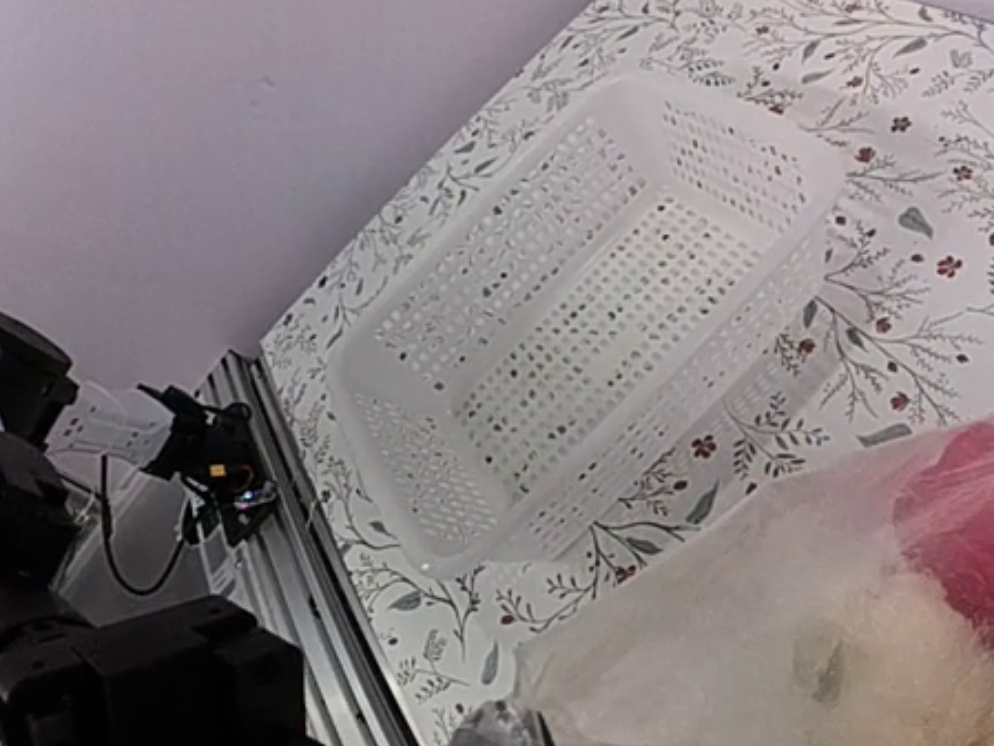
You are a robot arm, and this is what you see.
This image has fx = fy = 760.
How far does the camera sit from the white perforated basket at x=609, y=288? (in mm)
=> Roughly 594 millimeters
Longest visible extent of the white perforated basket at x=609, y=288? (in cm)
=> Roughly 35.3 centimeters
